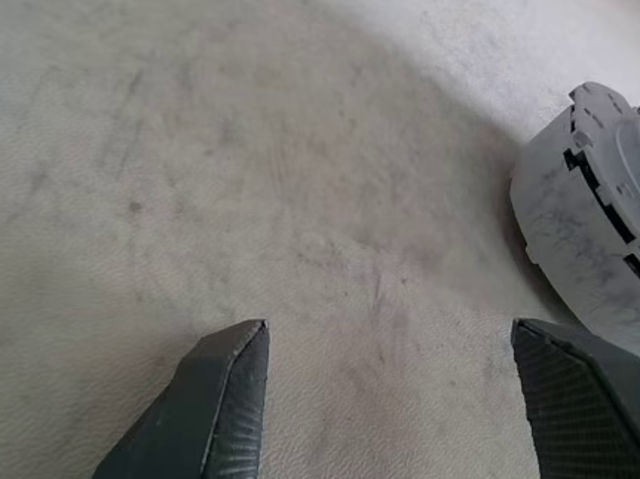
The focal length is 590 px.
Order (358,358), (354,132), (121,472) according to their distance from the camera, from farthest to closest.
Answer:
1. (354,132)
2. (358,358)
3. (121,472)

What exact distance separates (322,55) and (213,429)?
103mm

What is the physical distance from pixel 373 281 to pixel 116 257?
1.86 inches

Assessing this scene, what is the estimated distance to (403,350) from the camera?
0.099 m

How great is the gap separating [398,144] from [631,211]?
5.3cm

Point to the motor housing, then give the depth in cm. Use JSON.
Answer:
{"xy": [622, 249], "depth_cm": 11.3}

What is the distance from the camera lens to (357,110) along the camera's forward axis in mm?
139

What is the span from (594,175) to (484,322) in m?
0.038

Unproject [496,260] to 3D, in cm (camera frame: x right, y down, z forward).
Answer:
(4.0, 0.5, 13.4)

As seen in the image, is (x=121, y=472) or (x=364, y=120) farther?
(x=364, y=120)

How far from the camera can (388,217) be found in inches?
4.84

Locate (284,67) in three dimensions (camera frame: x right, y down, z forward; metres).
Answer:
(-0.008, -0.038, 0.134)

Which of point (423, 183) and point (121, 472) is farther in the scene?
point (423, 183)

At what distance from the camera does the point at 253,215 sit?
0.103 metres

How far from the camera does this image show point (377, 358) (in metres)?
0.096

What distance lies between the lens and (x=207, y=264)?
0.089 metres

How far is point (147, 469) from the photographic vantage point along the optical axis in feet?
0.197

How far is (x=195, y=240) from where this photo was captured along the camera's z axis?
0.091 meters
